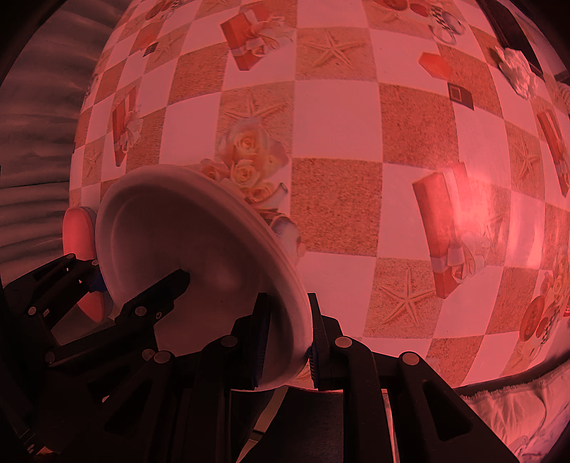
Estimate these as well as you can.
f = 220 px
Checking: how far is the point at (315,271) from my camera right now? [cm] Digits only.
15.6

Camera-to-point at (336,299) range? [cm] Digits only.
15.6

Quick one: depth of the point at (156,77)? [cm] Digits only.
15.5

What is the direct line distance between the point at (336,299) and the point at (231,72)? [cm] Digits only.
20.3

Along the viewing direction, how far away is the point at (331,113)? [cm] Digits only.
13.3

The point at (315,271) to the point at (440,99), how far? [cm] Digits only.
16.7

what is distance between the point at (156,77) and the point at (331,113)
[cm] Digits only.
19.3

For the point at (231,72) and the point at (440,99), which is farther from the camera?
point at (231,72)

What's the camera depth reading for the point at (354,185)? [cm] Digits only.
13.9

